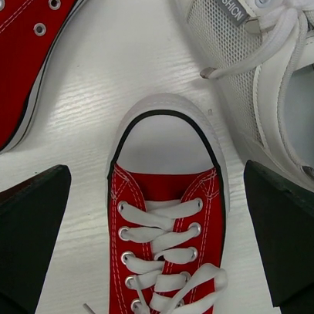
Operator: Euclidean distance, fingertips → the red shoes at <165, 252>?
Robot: 7.1 cm
